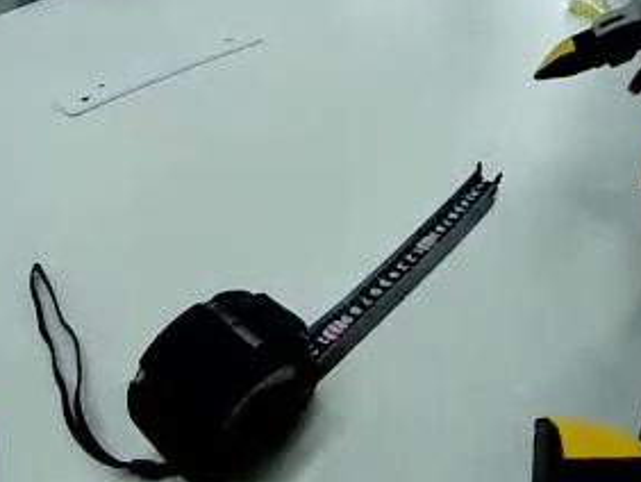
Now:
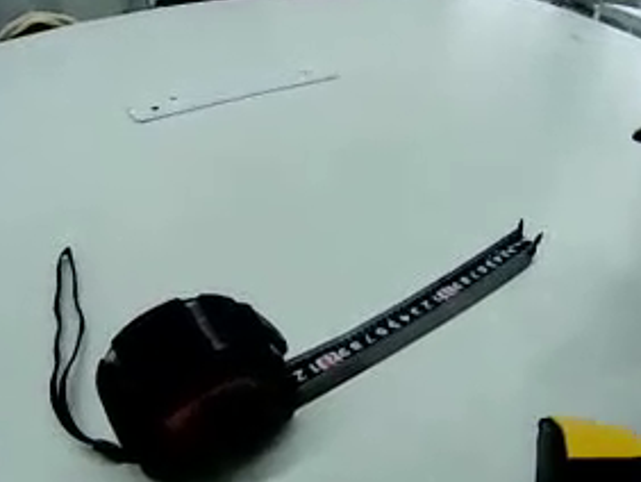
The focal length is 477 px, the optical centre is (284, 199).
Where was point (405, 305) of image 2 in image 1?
[391, 262]
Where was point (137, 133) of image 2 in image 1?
[72, 127]
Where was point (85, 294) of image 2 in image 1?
[69, 309]
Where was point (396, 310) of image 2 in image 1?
[384, 268]
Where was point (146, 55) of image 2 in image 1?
[61, 45]
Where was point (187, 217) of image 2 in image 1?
[150, 208]
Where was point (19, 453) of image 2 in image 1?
out of view
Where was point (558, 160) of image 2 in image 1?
[493, 99]
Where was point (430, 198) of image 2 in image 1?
[383, 153]
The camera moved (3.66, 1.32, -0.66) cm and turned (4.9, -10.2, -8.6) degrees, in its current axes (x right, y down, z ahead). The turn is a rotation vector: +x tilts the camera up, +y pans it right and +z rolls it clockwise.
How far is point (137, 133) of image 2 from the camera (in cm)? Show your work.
In image 1: (72, 127)
Lens distortion: too large to triangulate
Depth by eye ≈ 49.9 cm
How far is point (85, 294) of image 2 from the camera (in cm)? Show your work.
In image 1: (69, 309)
Lens distortion: too large to triangulate
Depth by eye ≈ 30.3 cm
